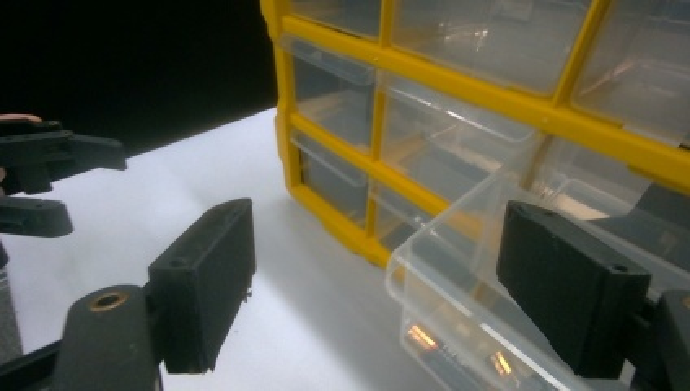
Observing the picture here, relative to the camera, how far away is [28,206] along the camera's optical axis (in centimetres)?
20.7

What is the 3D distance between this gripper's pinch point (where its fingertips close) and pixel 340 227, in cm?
27.2

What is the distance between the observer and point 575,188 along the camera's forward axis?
7.66 inches

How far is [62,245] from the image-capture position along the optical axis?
38.0 cm

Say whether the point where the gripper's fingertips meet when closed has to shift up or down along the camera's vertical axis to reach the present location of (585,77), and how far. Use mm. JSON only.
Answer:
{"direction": "up", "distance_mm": 63}

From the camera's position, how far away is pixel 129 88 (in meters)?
0.483

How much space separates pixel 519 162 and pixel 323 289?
0.732 feet

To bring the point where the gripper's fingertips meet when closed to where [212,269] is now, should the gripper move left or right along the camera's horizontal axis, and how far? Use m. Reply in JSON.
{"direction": "left", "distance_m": 0.035}

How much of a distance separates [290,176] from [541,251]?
0.358 meters

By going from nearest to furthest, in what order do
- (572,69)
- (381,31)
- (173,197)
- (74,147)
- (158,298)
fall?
(158,298) < (572,69) < (381,31) < (74,147) < (173,197)

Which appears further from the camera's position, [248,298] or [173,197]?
[173,197]

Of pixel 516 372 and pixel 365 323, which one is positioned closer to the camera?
pixel 516 372

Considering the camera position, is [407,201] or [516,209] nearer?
[516,209]

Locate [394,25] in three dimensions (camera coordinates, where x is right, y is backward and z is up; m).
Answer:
(0.034, -0.238, 0.115)

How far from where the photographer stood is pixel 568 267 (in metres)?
0.075

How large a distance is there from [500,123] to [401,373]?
0.208m

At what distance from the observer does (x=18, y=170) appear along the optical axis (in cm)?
26.8

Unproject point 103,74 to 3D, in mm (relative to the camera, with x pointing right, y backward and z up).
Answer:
(-313, -455, 157)

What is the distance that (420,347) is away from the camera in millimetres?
175

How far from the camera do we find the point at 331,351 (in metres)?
0.299

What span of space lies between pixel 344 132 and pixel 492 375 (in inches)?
9.57

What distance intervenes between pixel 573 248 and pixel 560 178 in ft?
0.481

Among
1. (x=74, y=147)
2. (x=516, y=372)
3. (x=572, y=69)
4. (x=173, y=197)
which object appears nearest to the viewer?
(x=516, y=372)

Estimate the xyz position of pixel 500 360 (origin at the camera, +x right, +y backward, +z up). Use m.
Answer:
(0.053, -0.119, -0.056)

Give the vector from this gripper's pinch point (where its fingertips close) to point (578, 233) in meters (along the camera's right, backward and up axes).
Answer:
(0.043, 0.034, -0.002)

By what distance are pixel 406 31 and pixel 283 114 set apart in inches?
6.97

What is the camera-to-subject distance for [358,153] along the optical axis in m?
0.320
